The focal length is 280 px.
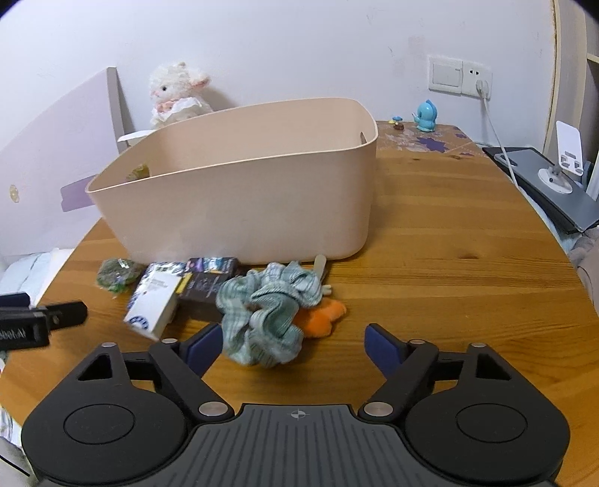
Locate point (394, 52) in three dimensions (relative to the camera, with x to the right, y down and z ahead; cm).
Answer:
(21.2, -46.3, 45.8)

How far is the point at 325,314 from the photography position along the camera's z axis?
20.4cm

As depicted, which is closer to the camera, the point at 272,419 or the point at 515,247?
the point at 272,419

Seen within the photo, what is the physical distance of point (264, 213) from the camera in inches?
8.54

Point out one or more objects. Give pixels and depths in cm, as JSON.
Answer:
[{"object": "beige bin", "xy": [239, 210], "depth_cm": 21.5}, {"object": "plaid scrunchie", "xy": [267, 313], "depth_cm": 16.7}, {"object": "dark box", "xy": [204, 288], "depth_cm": 22.2}, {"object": "orange toy", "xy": [322, 316], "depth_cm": 20.2}]

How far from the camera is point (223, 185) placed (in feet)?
0.65

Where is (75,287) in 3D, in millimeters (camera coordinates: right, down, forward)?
(-306, 33, 295)

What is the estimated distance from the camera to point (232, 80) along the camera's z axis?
54.5cm

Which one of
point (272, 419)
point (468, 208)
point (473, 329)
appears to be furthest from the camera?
point (468, 208)

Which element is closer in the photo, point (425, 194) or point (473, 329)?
point (473, 329)

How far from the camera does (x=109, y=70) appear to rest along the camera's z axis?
47.7 cm

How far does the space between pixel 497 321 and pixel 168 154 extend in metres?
0.46

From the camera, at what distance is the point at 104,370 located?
73 mm

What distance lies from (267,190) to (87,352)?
0.24 metres

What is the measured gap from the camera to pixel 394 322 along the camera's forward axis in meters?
0.21

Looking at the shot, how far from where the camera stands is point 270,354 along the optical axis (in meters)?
0.18

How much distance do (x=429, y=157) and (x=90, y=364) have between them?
50.2 centimetres

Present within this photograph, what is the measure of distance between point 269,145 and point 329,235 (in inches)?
8.03
